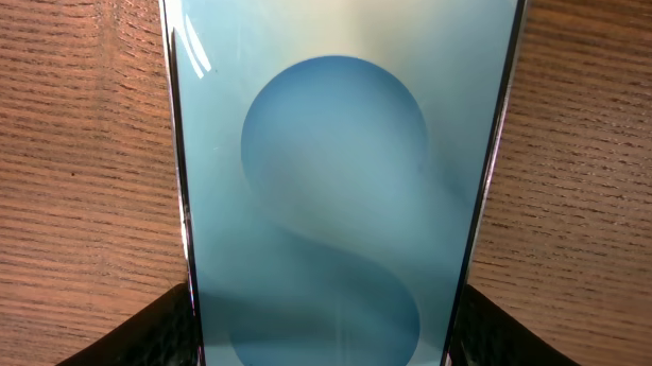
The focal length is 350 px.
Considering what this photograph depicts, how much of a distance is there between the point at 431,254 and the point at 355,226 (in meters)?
0.020

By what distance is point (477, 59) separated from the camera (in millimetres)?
68

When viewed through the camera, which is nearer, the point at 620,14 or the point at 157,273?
the point at 620,14

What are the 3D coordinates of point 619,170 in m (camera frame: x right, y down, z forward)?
(0.073, -0.003, 0.085)

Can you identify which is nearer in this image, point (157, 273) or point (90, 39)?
point (90, 39)

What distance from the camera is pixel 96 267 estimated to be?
94 mm

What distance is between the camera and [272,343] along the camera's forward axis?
0.087m

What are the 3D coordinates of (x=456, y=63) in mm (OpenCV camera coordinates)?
(26, -24, 68)

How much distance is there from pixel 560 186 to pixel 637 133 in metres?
0.021

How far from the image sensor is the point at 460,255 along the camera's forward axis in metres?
0.081

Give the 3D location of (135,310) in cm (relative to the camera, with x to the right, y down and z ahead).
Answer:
(-5.5, 3.7, 9.9)

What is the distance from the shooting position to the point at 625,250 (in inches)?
3.67

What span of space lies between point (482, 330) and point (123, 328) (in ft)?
0.244

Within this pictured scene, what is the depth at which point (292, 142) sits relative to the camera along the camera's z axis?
71mm

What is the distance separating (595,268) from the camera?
95 millimetres

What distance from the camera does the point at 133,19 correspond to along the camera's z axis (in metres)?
0.073

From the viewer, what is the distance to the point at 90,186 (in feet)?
0.282

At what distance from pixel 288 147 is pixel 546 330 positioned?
95 millimetres

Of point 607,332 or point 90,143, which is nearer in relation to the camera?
point 90,143

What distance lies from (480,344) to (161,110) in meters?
0.085
